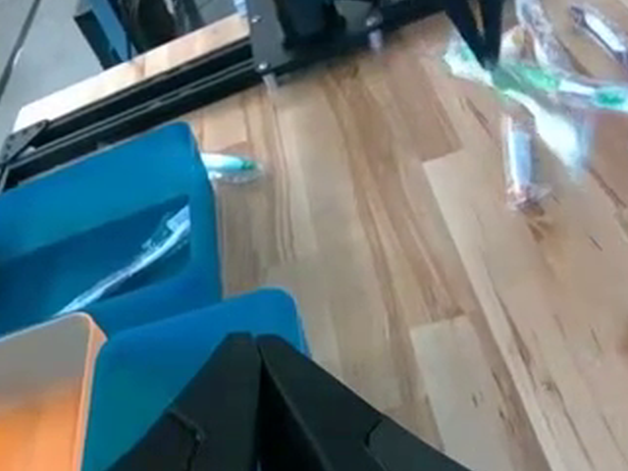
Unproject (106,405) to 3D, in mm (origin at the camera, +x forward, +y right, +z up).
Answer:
(362, -123, -102)

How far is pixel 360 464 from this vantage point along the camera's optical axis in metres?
0.065

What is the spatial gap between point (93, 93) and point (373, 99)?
1.330 ft

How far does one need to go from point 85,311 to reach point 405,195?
0.241 meters

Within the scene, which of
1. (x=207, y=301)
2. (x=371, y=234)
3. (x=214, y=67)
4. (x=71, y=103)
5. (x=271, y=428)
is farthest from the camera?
(x=71, y=103)

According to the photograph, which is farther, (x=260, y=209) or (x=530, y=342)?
(x=260, y=209)

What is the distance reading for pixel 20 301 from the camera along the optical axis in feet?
1.754

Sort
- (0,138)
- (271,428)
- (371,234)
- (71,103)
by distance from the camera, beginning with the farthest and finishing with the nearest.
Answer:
1. (0,138)
2. (71,103)
3. (371,234)
4. (271,428)

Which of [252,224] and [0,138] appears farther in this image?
[0,138]

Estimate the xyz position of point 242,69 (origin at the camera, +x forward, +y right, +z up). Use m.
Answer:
(0.664, -0.076, 0.171)

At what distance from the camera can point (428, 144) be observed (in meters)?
0.510

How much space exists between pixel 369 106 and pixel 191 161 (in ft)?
0.526

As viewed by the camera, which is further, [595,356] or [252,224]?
[252,224]

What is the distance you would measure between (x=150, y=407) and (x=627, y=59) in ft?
1.365

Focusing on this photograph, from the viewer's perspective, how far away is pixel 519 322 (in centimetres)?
37.9

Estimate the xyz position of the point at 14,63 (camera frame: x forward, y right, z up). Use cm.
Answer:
(353.6, -175.4, 101.9)

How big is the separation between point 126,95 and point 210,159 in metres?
0.205

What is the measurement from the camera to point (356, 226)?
473 mm

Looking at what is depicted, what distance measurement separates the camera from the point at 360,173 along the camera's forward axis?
0.511 m

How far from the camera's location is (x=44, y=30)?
375.6 centimetres

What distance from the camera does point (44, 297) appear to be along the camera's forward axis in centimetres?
52.7

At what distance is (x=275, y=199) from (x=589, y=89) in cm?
23.7

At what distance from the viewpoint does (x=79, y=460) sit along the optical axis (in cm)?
32.3
